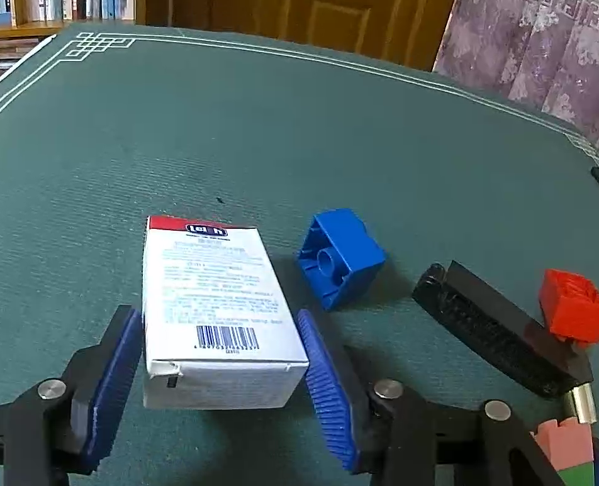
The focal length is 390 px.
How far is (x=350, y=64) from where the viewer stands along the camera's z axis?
39.7cm

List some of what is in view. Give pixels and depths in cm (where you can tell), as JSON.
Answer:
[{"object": "black comb", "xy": [500, 331], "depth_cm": 16.2}, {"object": "blue brick", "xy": [339, 258], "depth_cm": 16.4}, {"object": "desk", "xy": [70, 185], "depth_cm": 19.1}, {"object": "white box", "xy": [216, 318], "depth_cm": 10.8}, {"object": "red brick", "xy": [574, 305]}]

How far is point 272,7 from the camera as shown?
1007 millimetres

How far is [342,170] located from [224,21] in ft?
3.37

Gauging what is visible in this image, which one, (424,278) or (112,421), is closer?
(112,421)

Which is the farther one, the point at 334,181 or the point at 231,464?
the point at 334,181

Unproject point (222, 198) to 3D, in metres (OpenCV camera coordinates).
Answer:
(-0.042, -0.024, 0.210)

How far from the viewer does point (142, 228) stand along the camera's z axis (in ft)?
0.60

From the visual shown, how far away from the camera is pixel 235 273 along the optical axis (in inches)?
4.98

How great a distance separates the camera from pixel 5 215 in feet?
0.54

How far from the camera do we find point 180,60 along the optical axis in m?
0.33

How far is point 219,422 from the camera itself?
13.1 centimetres

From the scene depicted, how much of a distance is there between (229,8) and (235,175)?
3.386ft

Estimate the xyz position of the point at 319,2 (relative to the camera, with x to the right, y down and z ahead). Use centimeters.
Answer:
(9.3, -71.0, 100.4)

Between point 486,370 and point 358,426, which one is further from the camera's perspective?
point 486,370

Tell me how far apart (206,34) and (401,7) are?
909 mm

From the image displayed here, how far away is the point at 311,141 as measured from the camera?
10.63 inches

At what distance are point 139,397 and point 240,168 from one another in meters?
0.15
